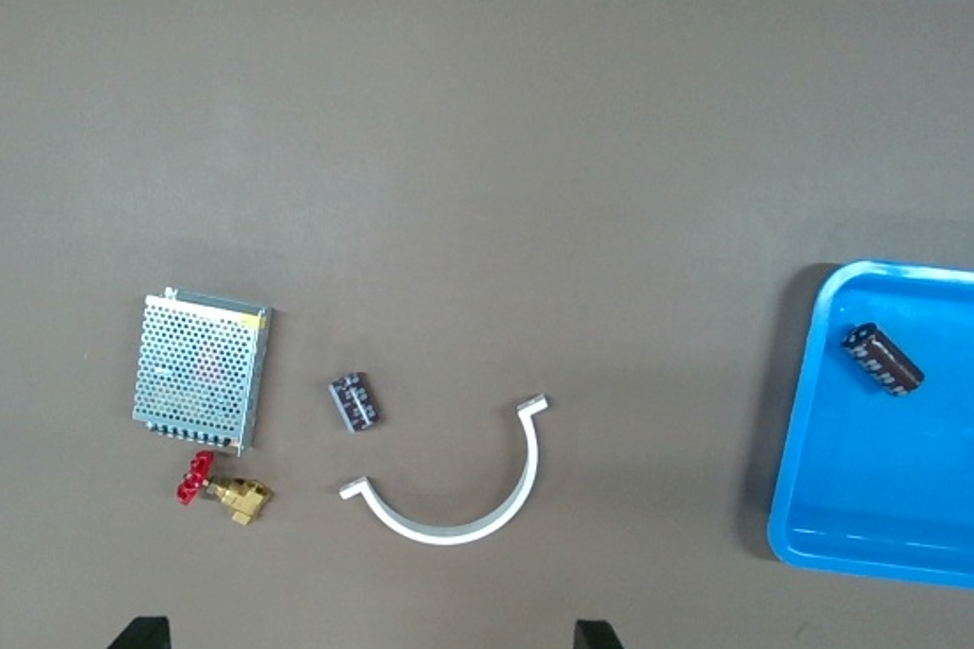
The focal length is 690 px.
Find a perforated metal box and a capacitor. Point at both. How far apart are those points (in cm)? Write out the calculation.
Perforated metal box: pixel (203, 343), depth ~ 57.9 cm
Capacitor: pixel (874, 351), depth ~ 55.3 cm
Gap in the image plane ~ 55.3 cm
Depth gap = 57.9 - 55.3 = 2.6 cm
Straight-line distance = sqrt(gap in the image plane**2 + depth gap**2) = sqrt(55.3**2 + 2.6**2) = 55.4 cm
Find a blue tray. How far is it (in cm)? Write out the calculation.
Location: (874, 496)
Opposite edges: (868, 573), (905, 265)
Apparent span = sqrt((905 - 868)**2 + (573 - 265)**2) = 310 px
True span ~ 26.0 cm
Distance = focal length * true span / apparent span = 690 * 26.0 / 310 = 57.9 cm
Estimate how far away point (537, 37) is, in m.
0.556
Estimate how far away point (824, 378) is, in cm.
58.6
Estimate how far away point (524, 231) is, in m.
0.583
